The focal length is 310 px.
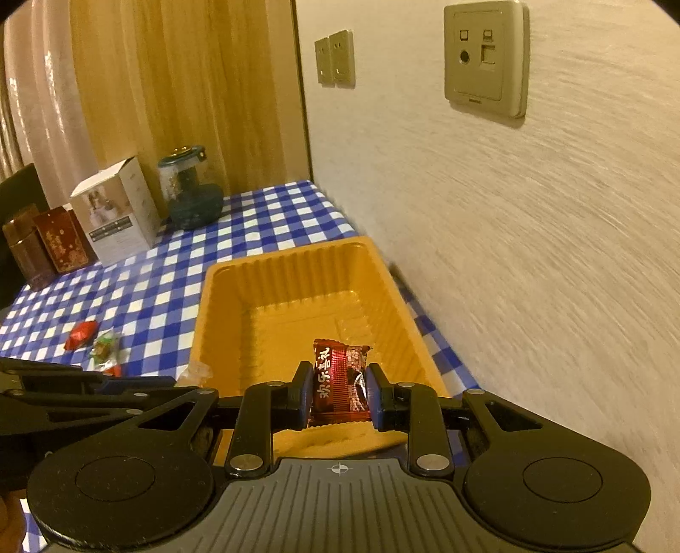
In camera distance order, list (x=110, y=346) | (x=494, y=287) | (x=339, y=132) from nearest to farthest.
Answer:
1. (x=494, y=287)
2. (x=110, y=346)
3. (x=339, y=132)

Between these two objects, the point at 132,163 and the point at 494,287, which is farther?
the point at 132,163

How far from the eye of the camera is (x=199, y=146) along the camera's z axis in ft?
1.846

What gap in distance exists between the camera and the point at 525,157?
0.561ft

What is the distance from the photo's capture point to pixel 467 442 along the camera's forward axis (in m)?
0.077

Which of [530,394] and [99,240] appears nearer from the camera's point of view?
[530,394]

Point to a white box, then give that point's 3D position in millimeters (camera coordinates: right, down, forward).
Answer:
(114, 217), at (-446, -153, 508)

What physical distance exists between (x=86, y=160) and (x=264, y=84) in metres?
1.230

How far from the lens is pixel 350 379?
14.0 cm

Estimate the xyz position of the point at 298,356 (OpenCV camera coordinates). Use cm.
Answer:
(-4.4, 6.9, 35.0)

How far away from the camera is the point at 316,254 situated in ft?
1.308

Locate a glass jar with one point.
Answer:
(188,196)

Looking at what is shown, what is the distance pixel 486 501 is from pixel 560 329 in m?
0.189

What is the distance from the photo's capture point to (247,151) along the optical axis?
665 millimetres

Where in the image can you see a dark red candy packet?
(340, 383)

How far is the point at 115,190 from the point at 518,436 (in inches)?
26.37

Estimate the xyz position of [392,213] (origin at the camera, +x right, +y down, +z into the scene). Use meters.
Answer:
(0.071, -0.104, 0.400)

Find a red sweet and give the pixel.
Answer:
[82,334]

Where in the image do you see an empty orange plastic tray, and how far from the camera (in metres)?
[203,319], 0.313 metres

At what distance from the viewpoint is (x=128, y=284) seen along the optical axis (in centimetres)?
49.8

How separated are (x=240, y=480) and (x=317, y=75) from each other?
0.644m

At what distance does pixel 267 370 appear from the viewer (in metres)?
0.337
